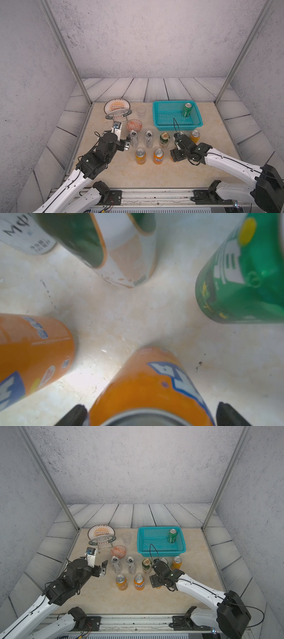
Input: Is 8 in more than the distance from the fingertips to the green can @ [260, 264]? Write 1 for yes and 0 for no.
Output: 1
